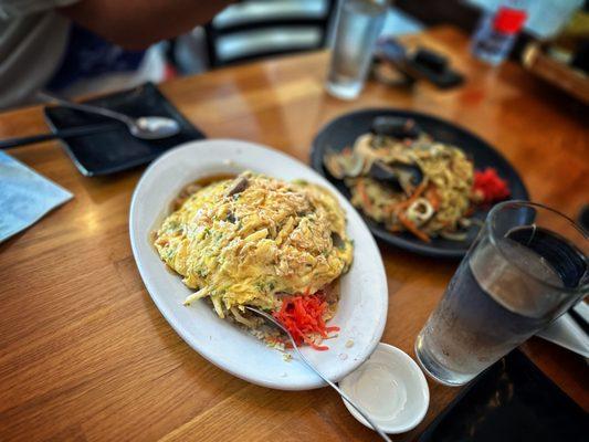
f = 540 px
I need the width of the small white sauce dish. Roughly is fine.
Something like 68 mm.
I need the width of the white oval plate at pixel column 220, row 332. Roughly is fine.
Something like 190 mm.
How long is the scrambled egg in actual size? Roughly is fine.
Approximately 172 mm.
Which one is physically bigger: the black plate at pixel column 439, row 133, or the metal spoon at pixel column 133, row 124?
That would be the black plate.
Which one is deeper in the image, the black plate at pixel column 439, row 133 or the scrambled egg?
The black plate, I'd say.
